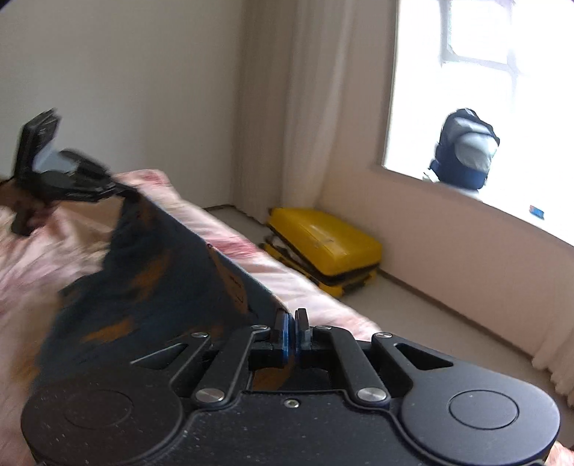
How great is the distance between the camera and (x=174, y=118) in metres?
2.01

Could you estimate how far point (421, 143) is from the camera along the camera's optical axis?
5.376ft

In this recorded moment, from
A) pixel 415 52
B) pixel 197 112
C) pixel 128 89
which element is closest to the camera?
pixel 415 52

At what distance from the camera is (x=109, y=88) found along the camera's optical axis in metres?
1.55

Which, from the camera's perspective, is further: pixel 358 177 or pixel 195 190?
pixel 195 190

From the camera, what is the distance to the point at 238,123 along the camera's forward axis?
2.35m

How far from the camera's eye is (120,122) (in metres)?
1.73

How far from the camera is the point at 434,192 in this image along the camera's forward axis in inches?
52.61

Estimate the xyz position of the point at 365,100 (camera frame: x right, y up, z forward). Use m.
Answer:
(0.479, 0.829, 1.516)

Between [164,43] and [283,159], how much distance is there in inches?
55.44

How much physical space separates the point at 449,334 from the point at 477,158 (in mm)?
968

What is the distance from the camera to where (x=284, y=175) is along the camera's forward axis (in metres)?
2.04

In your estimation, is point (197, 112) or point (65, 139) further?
point (197, 112)

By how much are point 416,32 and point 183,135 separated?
1963 mm

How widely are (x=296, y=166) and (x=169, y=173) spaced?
1.11m

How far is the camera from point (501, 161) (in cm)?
140.4

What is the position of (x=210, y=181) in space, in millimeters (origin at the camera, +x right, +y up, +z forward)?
(-705, 485, 2460)

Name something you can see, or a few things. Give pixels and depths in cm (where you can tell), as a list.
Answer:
- dark backpack [467,150]: 118.8 cm
- pink floral cover [37,261]
- yellow suitcase [325,246]: 148.0 cm
- pants [159,275]
